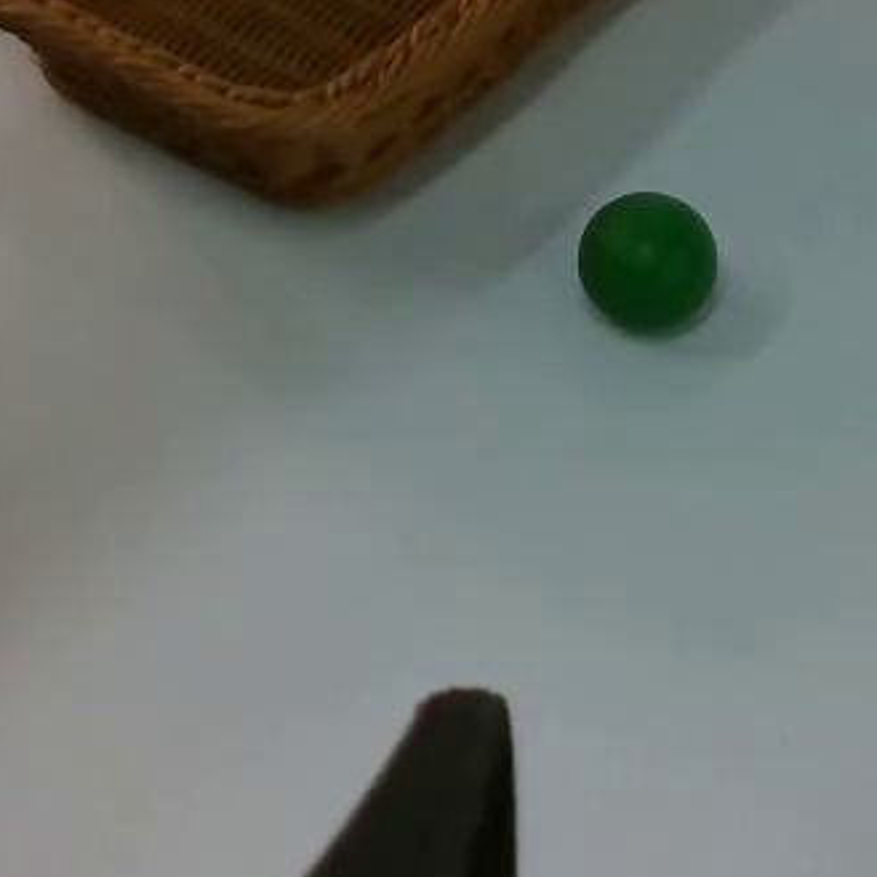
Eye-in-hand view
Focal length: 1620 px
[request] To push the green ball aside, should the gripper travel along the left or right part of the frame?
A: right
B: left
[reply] A
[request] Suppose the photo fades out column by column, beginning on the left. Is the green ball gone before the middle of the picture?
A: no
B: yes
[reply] A
